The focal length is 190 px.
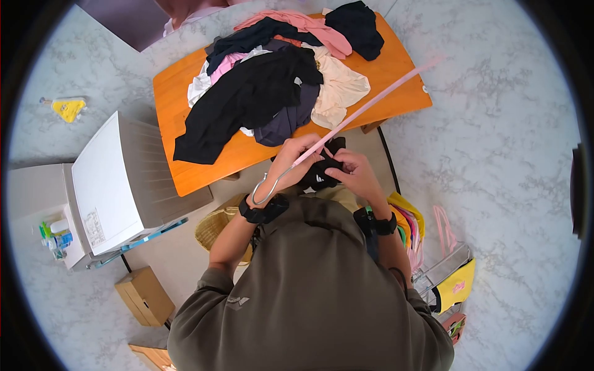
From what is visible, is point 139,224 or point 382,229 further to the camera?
point 139,224

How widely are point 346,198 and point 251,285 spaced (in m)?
0.472

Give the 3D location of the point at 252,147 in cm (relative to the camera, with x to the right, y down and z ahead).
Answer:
(-14.7, -14.7, 60.9)

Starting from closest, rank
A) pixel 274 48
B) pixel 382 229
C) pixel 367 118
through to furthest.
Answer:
pixel 382 229 → pixel 274 48 → pixel 367 118

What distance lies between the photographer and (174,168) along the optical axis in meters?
0.615

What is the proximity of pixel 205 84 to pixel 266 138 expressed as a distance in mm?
293

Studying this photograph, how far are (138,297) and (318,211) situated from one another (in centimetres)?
166.5

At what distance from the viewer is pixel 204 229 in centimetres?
99.4

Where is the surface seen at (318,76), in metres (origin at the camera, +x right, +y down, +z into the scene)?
(0.075, -0.388, 0.556)

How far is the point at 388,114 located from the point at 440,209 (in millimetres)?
562

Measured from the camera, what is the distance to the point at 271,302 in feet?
0.635

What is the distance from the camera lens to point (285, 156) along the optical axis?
0.306m

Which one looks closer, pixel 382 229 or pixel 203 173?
pixel 382 229

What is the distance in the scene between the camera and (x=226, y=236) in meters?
0.351

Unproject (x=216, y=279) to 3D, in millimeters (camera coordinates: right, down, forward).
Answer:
(-140, 153, 286)

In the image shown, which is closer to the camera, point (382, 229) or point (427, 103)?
point (382, 229)

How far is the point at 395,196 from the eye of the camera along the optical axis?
1.005m

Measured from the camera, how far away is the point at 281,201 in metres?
0.379

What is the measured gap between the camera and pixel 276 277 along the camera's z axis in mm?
237

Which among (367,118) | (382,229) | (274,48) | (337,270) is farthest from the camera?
(367,118)

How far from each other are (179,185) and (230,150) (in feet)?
0.807

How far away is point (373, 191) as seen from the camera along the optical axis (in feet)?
1.117

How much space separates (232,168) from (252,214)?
336mm
